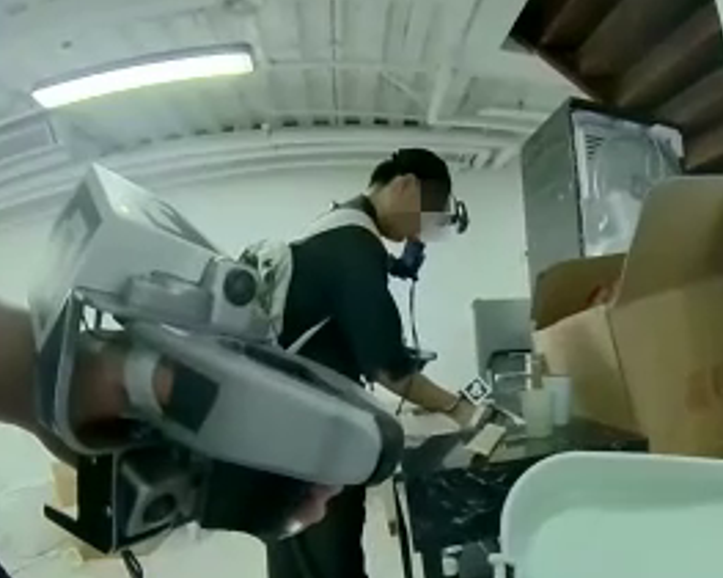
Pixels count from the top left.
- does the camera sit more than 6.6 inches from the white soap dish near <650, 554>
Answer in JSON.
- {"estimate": false}
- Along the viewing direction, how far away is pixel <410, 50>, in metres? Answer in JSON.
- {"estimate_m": 2.547}
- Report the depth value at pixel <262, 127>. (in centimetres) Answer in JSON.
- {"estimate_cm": 320.8}
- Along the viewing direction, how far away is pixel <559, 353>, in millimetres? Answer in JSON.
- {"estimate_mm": 1019}
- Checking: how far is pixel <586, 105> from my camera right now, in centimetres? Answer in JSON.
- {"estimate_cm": 147.2}
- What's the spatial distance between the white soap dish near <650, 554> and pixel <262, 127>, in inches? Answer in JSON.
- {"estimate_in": 136.2}
